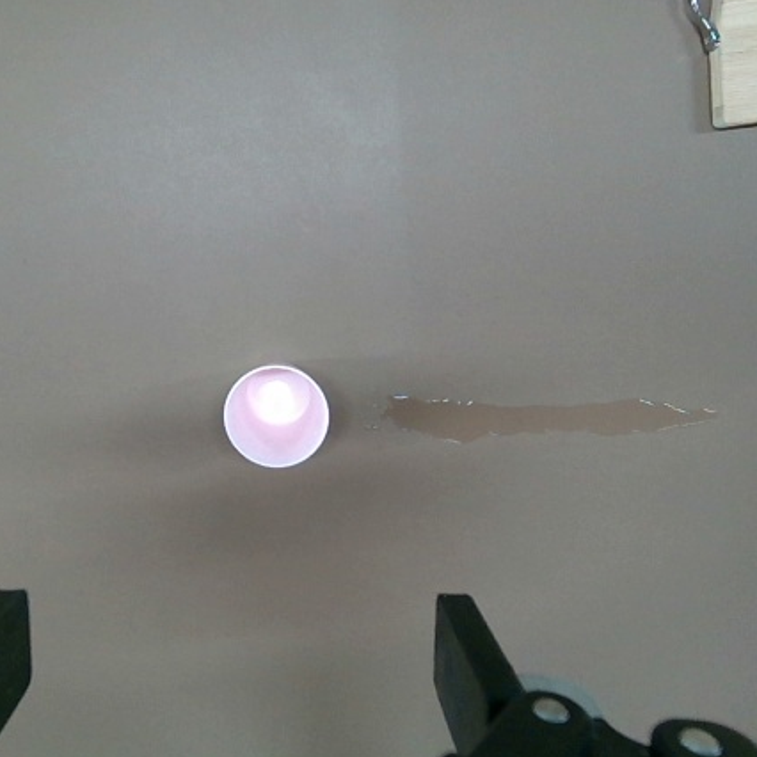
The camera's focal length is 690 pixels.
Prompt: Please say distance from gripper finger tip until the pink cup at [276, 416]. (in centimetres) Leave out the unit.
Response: 41.4

